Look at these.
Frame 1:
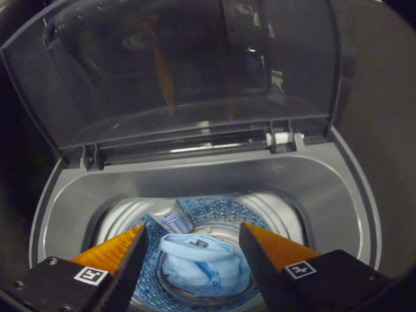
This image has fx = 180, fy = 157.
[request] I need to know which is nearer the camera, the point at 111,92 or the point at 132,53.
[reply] point at 132,53
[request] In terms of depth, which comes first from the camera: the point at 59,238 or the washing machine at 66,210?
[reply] point at 59,238
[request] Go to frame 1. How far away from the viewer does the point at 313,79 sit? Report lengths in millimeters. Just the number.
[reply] 216
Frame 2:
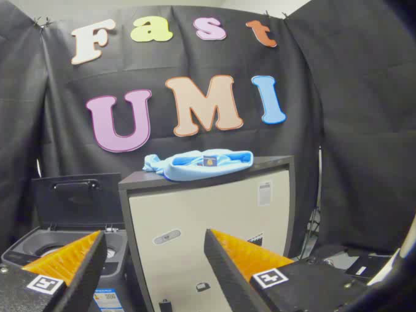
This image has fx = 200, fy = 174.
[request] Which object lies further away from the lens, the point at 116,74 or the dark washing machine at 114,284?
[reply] point at 116,74
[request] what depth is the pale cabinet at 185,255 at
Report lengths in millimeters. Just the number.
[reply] 378
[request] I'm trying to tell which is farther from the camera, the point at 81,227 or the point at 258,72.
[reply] point at 258,72
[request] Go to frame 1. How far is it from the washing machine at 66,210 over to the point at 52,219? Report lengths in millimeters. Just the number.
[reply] 27
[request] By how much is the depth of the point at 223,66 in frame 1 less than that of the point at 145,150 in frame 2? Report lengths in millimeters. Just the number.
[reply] 636
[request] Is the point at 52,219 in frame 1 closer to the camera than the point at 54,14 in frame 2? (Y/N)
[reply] Y
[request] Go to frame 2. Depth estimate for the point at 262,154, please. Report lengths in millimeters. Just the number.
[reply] 957
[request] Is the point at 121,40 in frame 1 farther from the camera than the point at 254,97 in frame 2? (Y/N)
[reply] N
